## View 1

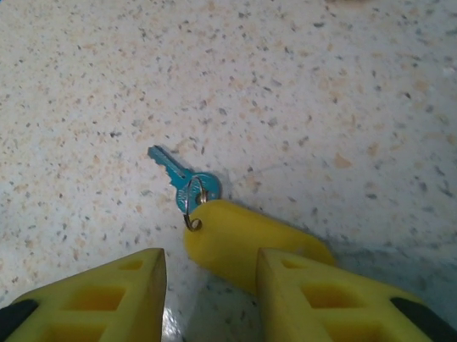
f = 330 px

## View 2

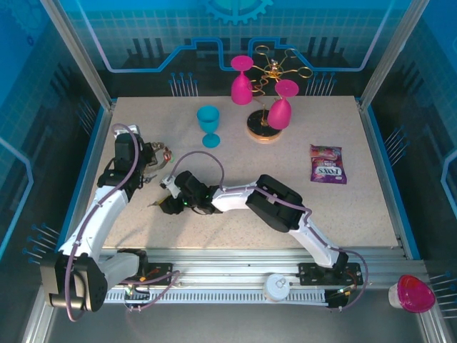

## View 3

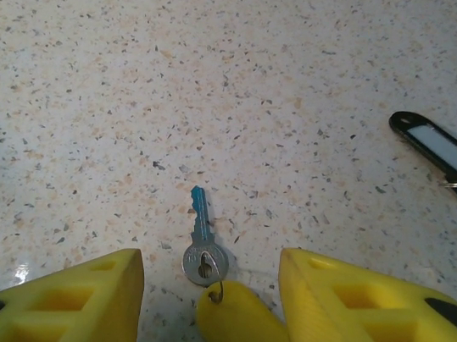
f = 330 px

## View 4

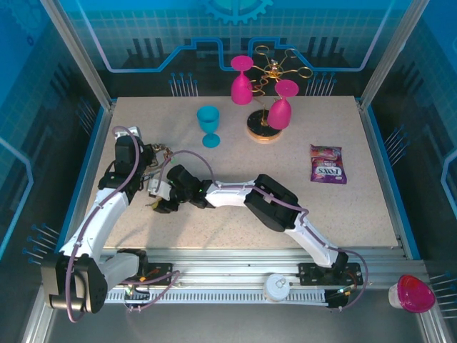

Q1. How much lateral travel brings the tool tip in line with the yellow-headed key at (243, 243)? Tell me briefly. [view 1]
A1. Looks like 10 mm right.

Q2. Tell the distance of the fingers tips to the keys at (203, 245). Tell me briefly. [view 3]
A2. The fingertips are 34 mm from the keys at (203, 245).

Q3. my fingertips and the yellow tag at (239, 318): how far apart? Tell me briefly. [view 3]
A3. My estimate: 31 mm.

